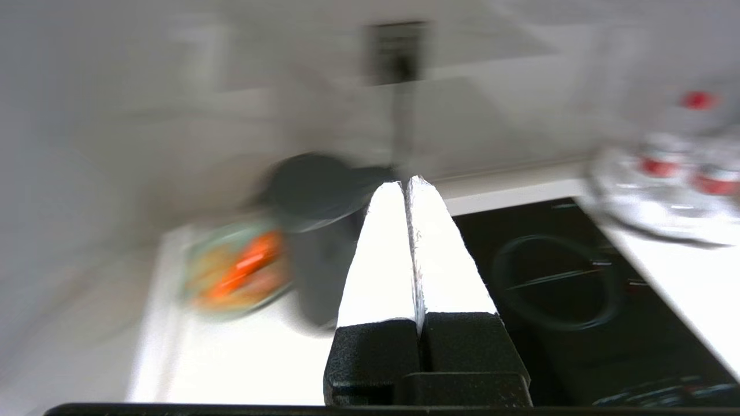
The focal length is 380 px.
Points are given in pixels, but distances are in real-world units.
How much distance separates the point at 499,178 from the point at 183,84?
60.4 centimetres

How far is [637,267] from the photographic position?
0.645m

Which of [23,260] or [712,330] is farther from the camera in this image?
[712,330]

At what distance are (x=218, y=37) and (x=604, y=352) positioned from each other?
2.302 ft

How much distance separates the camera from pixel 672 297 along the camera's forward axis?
23.68 inches

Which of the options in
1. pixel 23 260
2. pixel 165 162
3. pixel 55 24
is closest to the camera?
pixel 23 260

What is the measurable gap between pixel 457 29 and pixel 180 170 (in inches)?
19.74

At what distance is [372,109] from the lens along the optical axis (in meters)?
0.631

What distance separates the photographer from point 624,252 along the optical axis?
67.0 cm

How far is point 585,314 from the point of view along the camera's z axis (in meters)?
0.581

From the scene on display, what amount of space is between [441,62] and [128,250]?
0.533 m

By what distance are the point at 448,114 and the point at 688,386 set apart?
0.529m

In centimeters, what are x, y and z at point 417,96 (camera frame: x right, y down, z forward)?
(8.0, -20.0, 63.1)

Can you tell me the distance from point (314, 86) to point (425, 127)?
21.1 cm

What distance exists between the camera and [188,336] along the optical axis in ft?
1.865

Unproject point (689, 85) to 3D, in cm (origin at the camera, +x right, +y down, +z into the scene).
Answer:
(62.9, -25.6, 72.9)

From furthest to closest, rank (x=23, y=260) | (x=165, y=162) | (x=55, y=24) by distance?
(x=165, y=162)
(x=55, y=24)
(x=23, y=260)

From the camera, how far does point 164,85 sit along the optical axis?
53.7 cm

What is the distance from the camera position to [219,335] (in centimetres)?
57.0

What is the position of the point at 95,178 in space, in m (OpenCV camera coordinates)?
(-0.327, -0.045, 0.444)

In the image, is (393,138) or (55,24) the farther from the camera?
(393,138)

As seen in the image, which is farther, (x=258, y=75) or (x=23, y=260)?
(x=258, y=75)

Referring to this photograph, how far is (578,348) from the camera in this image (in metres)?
0.542
